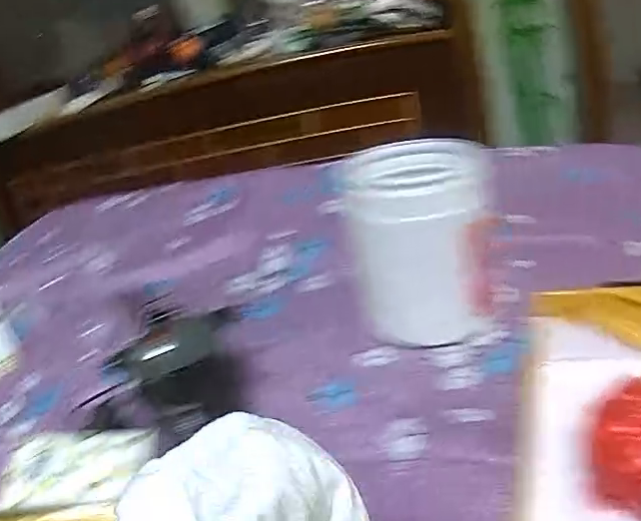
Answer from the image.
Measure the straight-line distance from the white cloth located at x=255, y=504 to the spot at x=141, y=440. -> 20.1 cm
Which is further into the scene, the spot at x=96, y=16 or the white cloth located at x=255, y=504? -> The spot at x=96, y=16
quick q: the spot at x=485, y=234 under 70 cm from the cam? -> Yes
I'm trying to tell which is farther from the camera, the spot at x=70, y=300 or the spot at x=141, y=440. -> The spot at x=70, y=300
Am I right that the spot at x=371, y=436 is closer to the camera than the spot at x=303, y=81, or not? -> Yes
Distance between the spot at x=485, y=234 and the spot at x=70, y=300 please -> 37.1 cm
